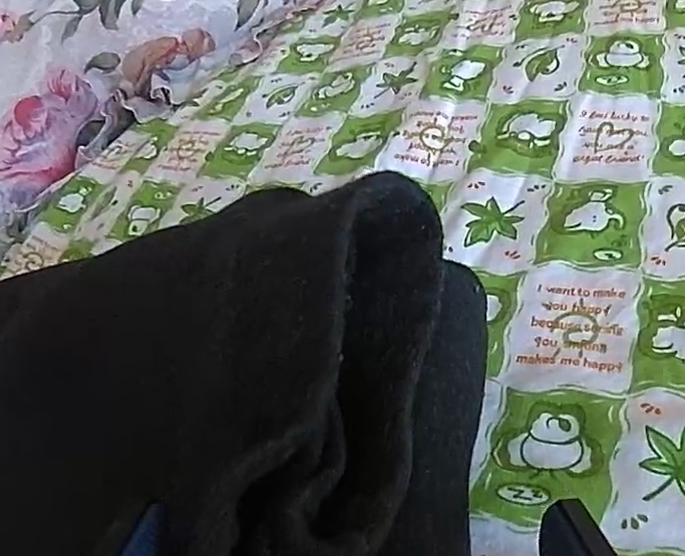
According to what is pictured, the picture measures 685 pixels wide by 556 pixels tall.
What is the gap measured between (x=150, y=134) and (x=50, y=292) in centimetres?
24.9

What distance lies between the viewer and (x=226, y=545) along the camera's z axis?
9.7cm

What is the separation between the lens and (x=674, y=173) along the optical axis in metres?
0.215

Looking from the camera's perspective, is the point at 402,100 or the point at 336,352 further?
the point at 402,100

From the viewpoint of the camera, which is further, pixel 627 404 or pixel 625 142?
pixel 625 142

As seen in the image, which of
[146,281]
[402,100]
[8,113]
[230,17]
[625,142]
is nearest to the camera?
[146,281]

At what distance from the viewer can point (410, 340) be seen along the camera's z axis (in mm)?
125

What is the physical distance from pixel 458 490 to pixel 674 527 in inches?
2.56

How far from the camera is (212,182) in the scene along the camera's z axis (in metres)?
0.332

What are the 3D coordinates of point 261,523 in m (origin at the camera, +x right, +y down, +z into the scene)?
(-0.014, 0.042, 0.100)

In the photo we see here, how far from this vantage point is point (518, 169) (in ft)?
0.808

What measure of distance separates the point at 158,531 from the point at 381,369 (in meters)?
0.054

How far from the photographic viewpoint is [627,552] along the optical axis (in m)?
0.135

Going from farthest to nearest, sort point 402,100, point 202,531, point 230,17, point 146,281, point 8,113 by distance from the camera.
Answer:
point 230,17 → point 8,113 → point 402,100 → point 146,281 → point 202,531

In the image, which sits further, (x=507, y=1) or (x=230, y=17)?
(x=230, y=17)

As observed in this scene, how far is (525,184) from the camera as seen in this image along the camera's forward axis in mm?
240

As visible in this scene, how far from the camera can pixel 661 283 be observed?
7.39 inches

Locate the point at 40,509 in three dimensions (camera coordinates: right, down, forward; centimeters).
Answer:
(-8.1, 6.0, 14.2)

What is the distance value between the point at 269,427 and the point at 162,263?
6.3 centimetres

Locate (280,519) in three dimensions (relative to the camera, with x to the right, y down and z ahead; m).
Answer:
(-0.011, 0.041, 0.099)

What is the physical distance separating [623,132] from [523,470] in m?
0.153

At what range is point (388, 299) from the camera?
12.9cm

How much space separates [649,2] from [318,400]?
0.926 feet
